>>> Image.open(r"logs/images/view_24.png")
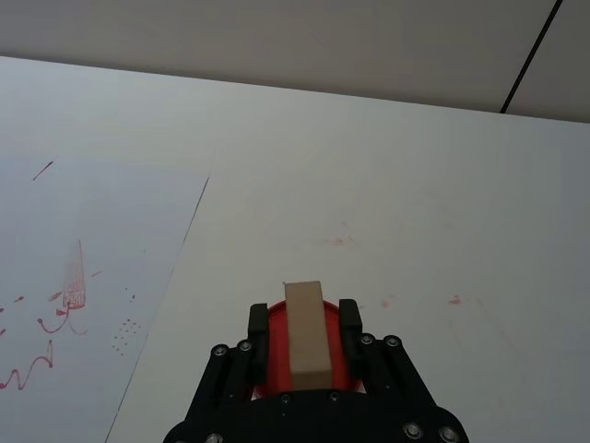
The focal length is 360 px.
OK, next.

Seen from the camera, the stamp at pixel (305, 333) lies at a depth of 0.150m.
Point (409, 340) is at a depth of 0.214m.
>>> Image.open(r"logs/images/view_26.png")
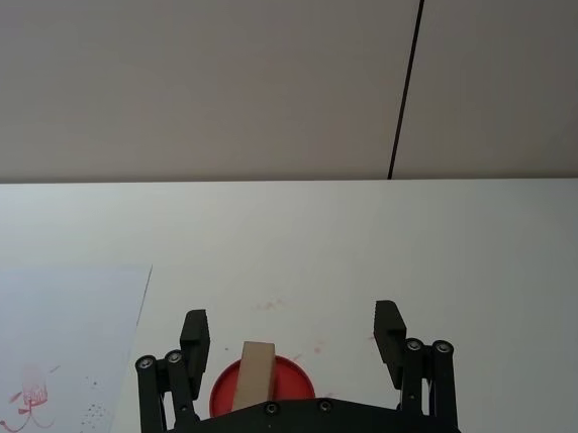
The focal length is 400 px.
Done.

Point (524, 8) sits 0.351m from the camera.
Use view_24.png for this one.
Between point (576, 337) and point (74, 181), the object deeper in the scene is point (74, 181).
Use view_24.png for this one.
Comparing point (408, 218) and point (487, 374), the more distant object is point (408, 218).
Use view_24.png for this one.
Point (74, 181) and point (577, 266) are 0.377m apart.
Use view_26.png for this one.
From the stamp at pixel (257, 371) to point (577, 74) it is 0.413m.
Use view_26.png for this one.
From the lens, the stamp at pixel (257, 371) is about 0.230m away.
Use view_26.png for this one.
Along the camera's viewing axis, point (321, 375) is 0.273m out.
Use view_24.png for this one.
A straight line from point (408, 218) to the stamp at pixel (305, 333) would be 0.153m long.
